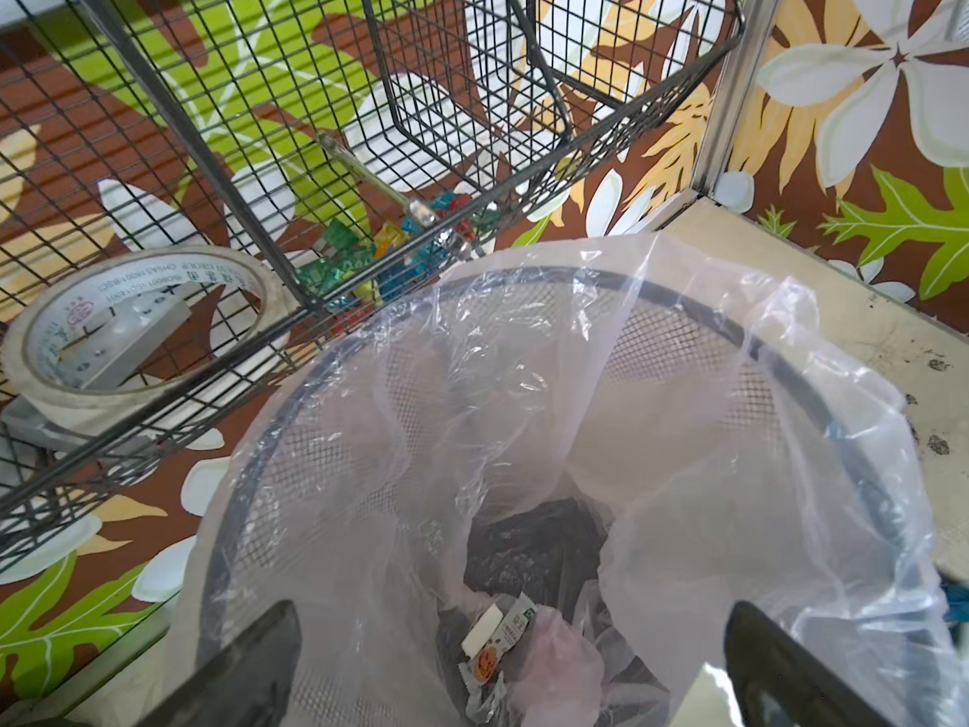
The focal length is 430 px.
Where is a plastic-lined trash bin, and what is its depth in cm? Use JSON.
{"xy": [599, 431], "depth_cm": 24.7}
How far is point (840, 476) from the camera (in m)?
0.149
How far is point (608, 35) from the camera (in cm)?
38.5
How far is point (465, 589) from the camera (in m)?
0.340
